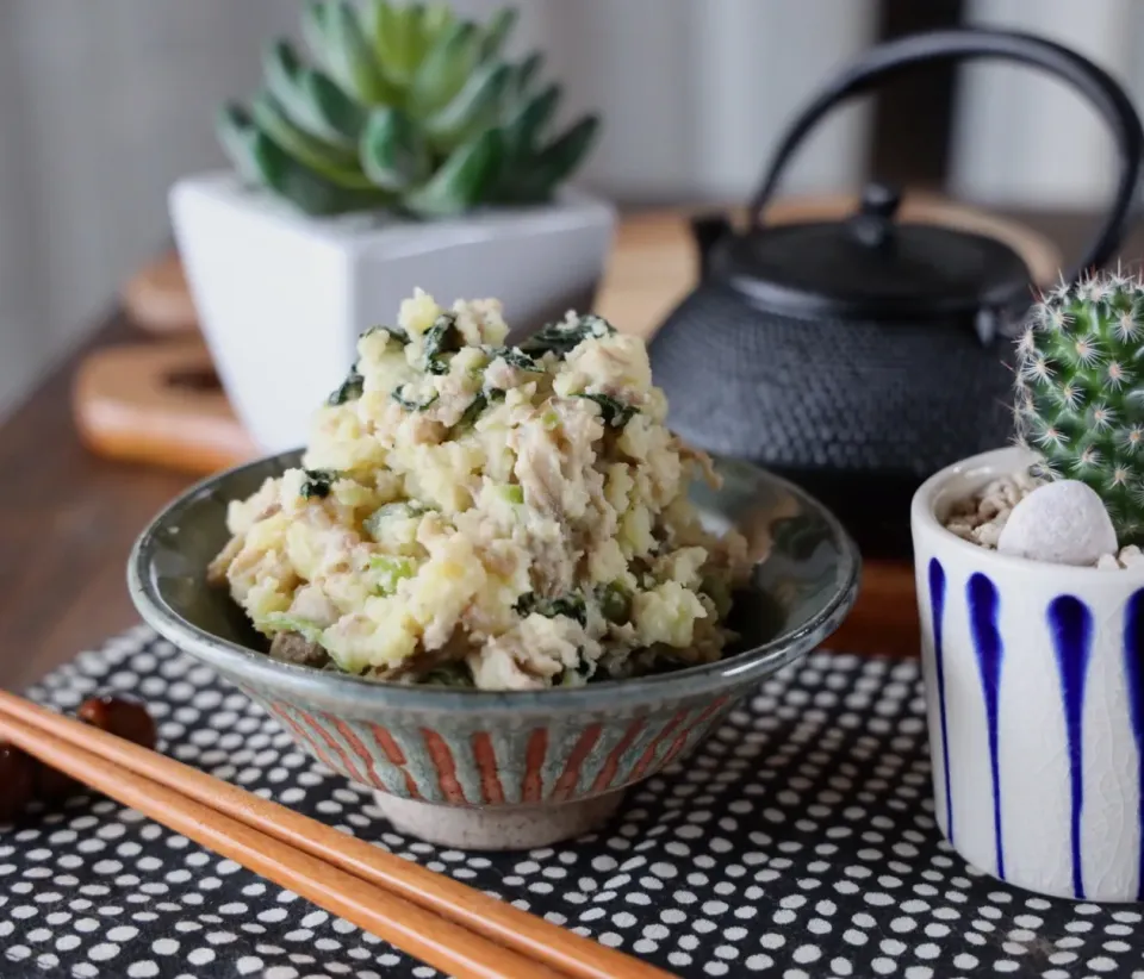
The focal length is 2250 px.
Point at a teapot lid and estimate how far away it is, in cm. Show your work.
Pixel: (870, 267)
Endpoints: (708, 262), (1027, 272)
Apparent size = sqrt((1027 - 708)**2 + (272 - 262)**2) = 319 px
Real size ~ 7.8 cm
Depth = focal length * real size / apparent size = 2250 * 7.8 / 319 = 55.0 cm
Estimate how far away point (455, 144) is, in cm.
60.8
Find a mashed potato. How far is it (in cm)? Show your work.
Pixel: (486, 513)
Endpoints: (229, 521), (737, 535)
Apparent size = sqrt((737 - 229)**2 + (535 - 521)**2) = 508 px
Real size ~ 10.0 cm
Depth = focal length * real size / apparent size = 2250 * 10.0 / 508 = 44.3 cm
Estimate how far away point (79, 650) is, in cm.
54.2
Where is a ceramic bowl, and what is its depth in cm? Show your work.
Pixel: (509, 733)
Endpoints: (151, 625), (837, 625)
Apparent size = 837 - 151 = 686 px
Real size ~ 13.5 cm
Depth = focal length * real size / apparent size = 2250 * 13.5 / 686 = 44.3 cm
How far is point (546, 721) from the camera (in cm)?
42.0
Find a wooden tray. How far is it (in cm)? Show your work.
Pixel: (632, 300)
Endpoints: (81, 379), (1054, 279)
Apparent size = sqrt((1054 - 81)**2 + (379 - 279)**2) = 978 px
Real size ~ 29.9 cm
Depth = focal length * real size / apparent size = 2250 * 29.9 / 978 = 68.8 cm
